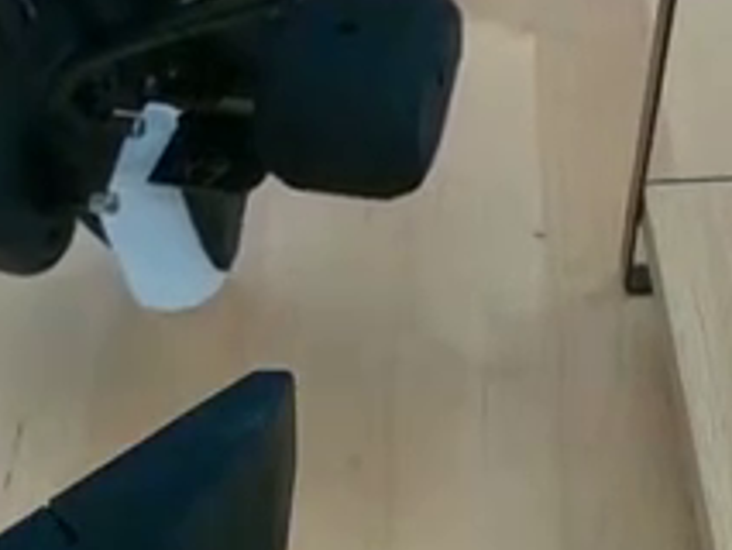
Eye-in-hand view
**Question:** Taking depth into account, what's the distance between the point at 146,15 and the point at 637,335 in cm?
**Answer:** 18.6 centimetres

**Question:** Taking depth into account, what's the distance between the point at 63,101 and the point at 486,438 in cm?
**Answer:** 16.2 centimetres

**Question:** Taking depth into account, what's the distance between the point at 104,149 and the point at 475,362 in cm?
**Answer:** 14.4 centimetres

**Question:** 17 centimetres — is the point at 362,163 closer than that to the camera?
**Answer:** no

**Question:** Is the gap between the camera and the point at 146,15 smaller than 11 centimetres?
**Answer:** no

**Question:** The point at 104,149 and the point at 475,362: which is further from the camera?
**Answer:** the point at 475,362

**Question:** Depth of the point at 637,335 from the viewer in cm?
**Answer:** 35.3 centimetres

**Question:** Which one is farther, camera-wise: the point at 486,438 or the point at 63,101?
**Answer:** the point at 486,438

